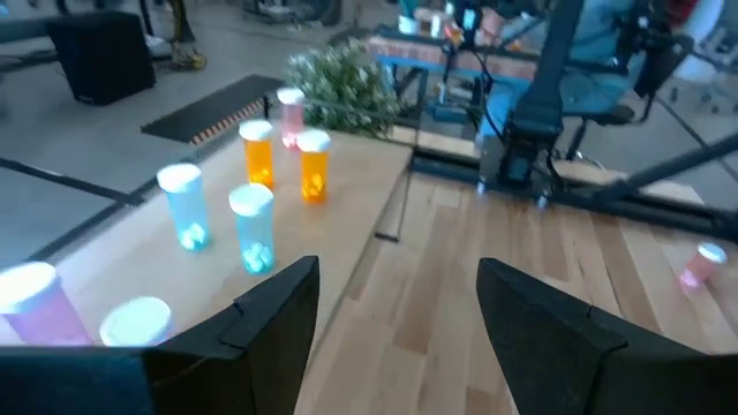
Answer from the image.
### If the pink bottle at (291,96) tows the white cap at (136,326) behind it, which way is the pair heading in the image, left or right?
right

### Would the lens need a longer focus distance for the white cap at (136,326) than for the pink bottle at (291,96)?
no

### To get closer to the pink bottle at (291,96), which way should the gripper slide sideways in the camera's view, right or left?
left

### Suppose the image is mirrored top-to-bottom; is the white cap at (136,326) then positioned higher in it than the pink bottle at (291,96)?
yes

### Right or left: which direction should I push the white cap at (136,326) to close its gap with the photo's centre line?
right

